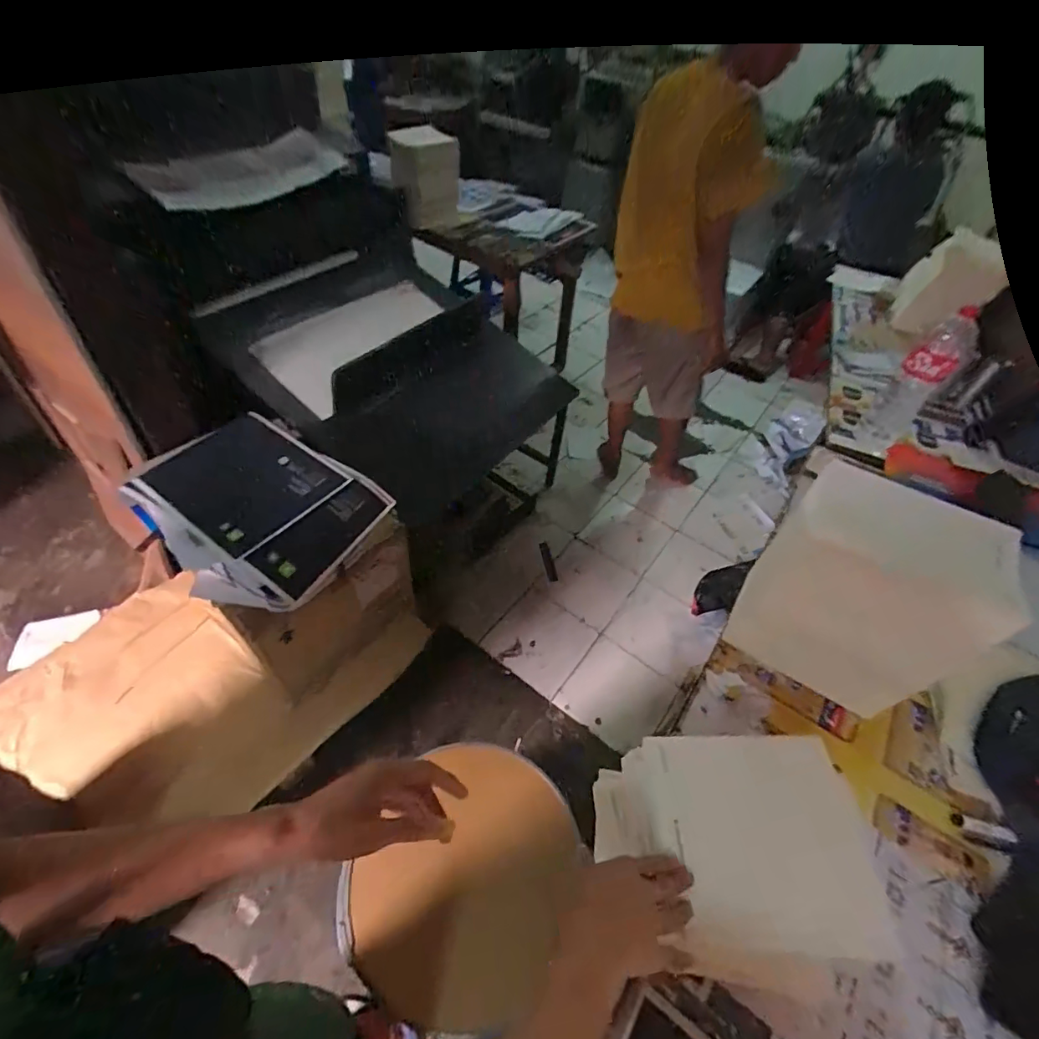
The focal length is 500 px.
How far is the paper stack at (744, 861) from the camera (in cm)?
57.8
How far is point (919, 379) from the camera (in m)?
1.105
